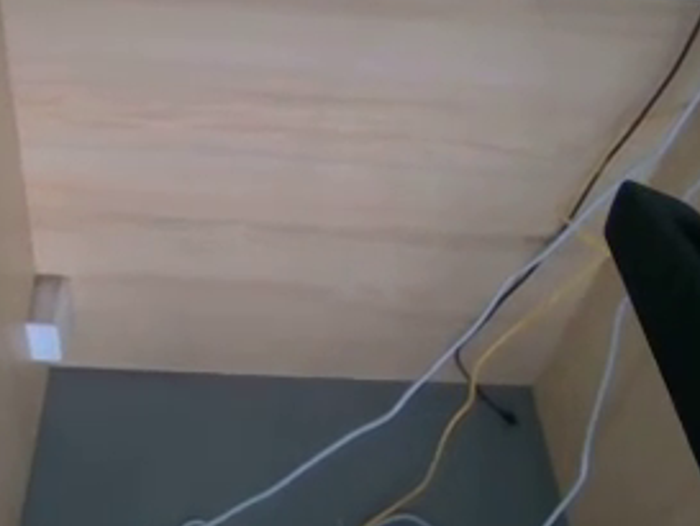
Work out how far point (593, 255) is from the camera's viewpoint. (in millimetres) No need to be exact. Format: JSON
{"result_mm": 1116}

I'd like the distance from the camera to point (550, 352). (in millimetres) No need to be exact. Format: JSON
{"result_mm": 1243}

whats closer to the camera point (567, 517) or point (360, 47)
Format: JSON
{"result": "point (360, 47)"}

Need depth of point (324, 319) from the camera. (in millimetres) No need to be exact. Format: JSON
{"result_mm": 1166}

